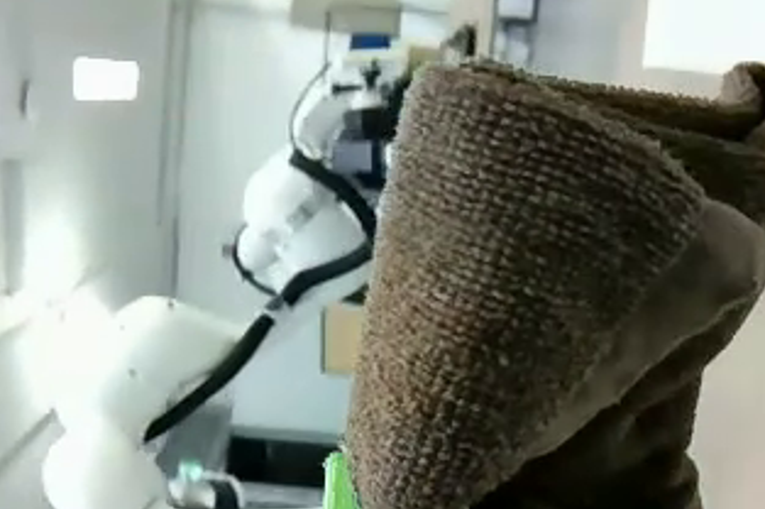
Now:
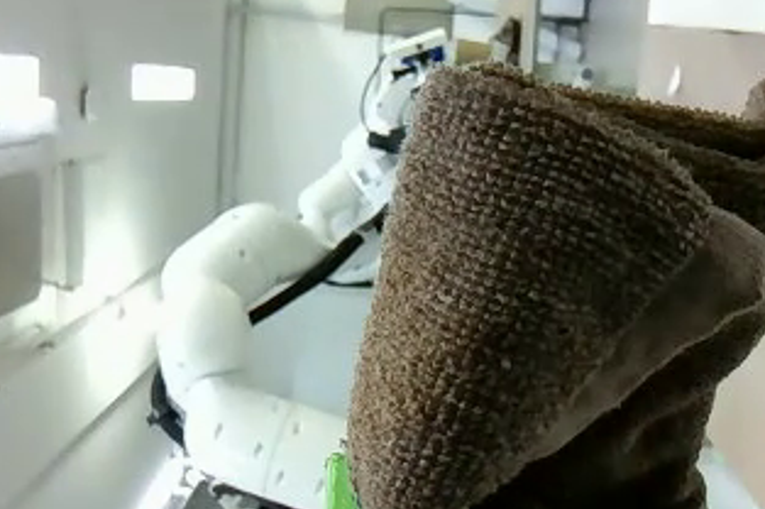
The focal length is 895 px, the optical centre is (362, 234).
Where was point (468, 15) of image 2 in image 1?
[415, 14]
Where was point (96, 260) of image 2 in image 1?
[36, 263]
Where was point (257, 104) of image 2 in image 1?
[202, 101]
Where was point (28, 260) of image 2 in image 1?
out of view
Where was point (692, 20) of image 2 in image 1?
[695, 64]
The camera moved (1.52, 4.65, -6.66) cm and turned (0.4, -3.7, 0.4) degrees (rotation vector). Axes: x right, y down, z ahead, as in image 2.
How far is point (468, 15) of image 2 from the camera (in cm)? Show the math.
In image 1: (415, 14)
Lens distortion: small
Without the rotation = (415, 14) rotated by (-0.4, 3.7, -0.4) degrees = (472, 19)
Disparity in x = 472 - 468 = 4 px, too small to triangulate
Estimated depth: about 602.8 cm
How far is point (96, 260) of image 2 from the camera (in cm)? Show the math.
In image 1: (36, 263)
Lens distortion: too large to triangulate
Estimated depth: about 408.5 cm
